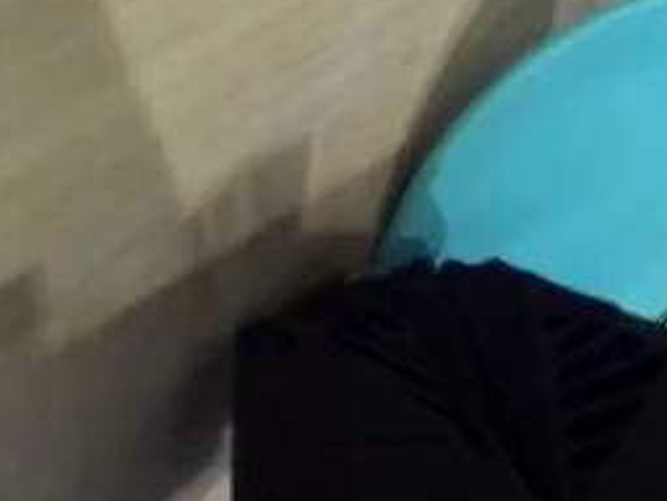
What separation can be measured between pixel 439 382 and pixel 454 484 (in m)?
0.028

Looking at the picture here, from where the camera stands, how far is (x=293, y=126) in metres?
0.146

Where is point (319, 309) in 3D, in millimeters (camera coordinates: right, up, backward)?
(-3, -10, -161)

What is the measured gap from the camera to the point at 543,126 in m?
0.196

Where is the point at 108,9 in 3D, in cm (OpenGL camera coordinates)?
(-2.4, 2.6, -9.9)

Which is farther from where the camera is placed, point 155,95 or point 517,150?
point 517,150

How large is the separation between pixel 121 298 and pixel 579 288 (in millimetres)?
130

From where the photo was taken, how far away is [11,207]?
3.93 inches

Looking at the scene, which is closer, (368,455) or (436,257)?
(368,455)

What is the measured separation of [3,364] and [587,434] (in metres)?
0.091

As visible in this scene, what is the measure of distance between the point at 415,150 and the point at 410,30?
0.025m

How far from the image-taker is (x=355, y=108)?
0.531ft

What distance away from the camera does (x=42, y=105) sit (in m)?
0.097

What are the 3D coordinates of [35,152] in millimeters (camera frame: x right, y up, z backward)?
(-32, 11, -99)

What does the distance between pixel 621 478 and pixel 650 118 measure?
0.303 ft

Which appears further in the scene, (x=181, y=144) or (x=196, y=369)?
(x=196, y=369)

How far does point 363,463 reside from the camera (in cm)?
13.9

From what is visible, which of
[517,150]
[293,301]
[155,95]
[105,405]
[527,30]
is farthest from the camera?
[527,30]

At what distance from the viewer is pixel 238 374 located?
0.535 feet

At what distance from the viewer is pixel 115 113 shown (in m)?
0.108

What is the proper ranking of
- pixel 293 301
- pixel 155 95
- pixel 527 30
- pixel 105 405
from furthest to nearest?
pixel 527 30, pixel 293 301, pixel 105 405, pixel 155 95

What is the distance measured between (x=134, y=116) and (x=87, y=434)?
0.162 feet

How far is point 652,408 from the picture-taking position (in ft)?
0.511
